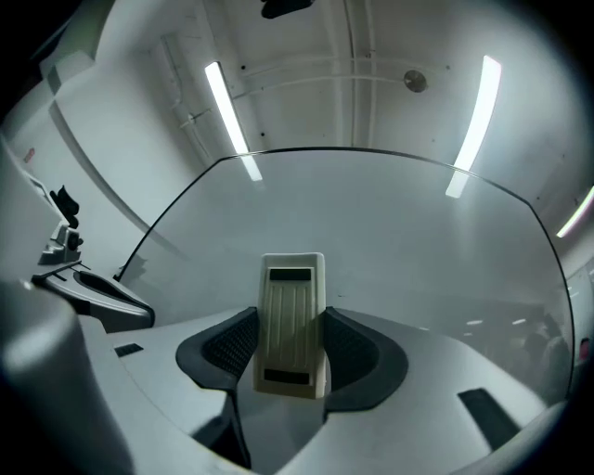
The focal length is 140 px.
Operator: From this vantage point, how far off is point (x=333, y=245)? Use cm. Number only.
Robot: 17.3
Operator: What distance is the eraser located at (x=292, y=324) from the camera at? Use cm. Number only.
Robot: 9.3
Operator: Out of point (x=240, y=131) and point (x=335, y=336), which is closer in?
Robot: point (x=335, y=336)
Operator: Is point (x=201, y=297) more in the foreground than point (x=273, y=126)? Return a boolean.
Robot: True
